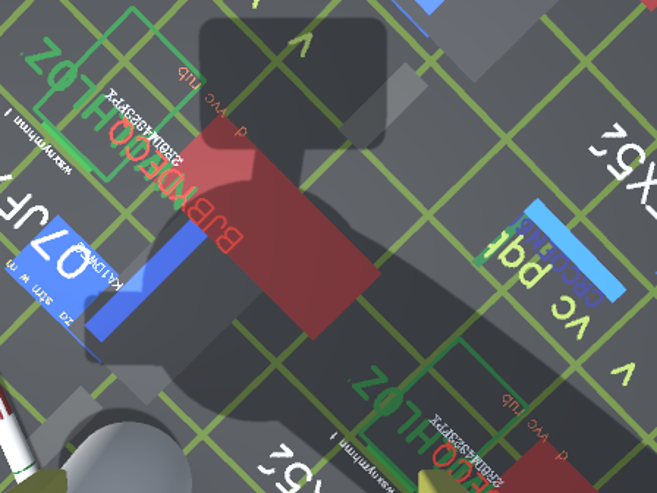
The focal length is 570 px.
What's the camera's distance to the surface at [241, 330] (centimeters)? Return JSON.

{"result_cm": 19.1}

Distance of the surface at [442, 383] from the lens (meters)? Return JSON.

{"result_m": 0.196}

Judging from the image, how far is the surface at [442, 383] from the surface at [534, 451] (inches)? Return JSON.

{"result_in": 1.5}

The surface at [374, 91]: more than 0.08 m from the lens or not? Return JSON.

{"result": true}

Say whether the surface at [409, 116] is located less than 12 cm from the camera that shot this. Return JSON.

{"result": false}

